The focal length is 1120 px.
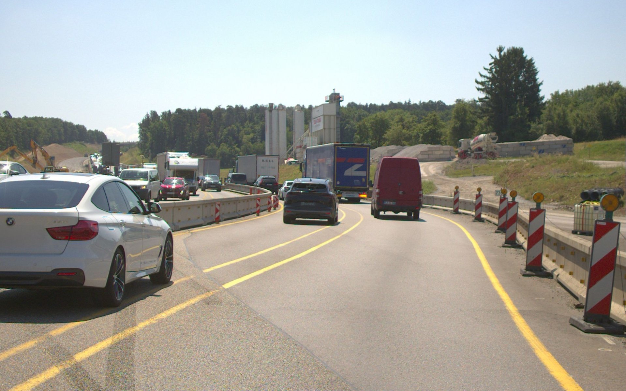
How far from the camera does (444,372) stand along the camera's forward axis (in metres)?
8.95

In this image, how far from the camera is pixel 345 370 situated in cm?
895

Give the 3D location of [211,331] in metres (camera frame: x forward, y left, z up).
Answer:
(10.91, 0.97, -1.36)

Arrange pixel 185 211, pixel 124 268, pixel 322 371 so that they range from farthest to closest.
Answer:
pixel 185 211 → pixel 124 268 → pixel 322 371

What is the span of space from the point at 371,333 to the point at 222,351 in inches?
77.9

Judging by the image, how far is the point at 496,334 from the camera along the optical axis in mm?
11526

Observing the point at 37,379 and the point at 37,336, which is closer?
the point at 37,379

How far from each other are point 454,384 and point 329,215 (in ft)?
96.9

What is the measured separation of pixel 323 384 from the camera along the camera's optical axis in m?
8.19

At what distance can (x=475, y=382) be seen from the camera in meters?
8.63

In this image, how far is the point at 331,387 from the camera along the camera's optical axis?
8120mm

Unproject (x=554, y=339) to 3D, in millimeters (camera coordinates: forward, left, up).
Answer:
(11343, -2469, -1490)

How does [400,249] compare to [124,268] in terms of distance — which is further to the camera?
[400,249]

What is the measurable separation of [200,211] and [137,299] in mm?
19810

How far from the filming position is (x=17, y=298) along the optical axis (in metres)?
11.5

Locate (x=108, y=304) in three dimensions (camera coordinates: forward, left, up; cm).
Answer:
(1171, 213, -117)

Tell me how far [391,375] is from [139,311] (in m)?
4.42

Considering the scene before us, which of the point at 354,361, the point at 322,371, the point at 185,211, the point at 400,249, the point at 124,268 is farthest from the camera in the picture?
the point at 185,211

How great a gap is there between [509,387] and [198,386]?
2396mm

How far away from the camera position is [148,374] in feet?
27.6

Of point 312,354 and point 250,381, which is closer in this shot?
point 250,381

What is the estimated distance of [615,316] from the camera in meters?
12.2

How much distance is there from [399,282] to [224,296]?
3.80 meters
